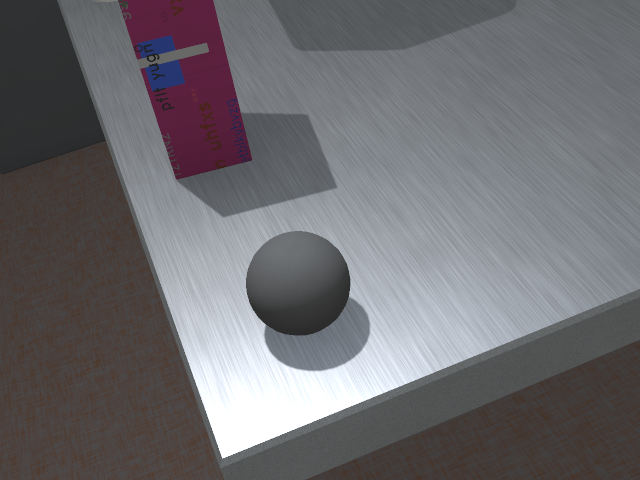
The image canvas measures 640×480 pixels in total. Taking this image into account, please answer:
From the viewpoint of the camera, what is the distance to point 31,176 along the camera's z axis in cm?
195.8

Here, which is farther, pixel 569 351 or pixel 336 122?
pixel 336 122

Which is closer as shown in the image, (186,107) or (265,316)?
(265,316)

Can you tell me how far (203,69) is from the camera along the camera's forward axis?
39.2cm

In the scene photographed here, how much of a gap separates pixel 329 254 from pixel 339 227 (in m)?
0.064

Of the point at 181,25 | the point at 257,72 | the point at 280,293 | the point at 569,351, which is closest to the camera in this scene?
the point at 280,293

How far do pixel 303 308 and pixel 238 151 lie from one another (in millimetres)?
135

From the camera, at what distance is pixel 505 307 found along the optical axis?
33.3 cm

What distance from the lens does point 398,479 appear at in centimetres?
123.7

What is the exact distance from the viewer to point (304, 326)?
1.044 feet

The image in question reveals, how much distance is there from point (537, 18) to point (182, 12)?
22.1cm

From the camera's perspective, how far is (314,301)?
312 millimetres

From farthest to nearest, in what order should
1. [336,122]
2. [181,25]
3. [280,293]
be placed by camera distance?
1. [336,122]
2. [181,25]
3. [280,293]

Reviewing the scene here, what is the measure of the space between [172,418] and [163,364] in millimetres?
120

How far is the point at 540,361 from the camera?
33.1 cm

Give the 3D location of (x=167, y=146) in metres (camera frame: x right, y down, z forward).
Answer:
(-0.073, -0.045, 0.413)

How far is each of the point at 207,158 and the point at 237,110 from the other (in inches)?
1.17

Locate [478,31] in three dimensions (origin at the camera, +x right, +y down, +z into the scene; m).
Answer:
(0.090, -0.118, 0.492)

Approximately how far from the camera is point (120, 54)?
1.756 ft

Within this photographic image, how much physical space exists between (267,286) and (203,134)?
0.413 feet

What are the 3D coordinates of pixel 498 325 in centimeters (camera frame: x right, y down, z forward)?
(6.7, 3.2, 32.6)

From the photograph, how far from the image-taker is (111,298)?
5.293ft
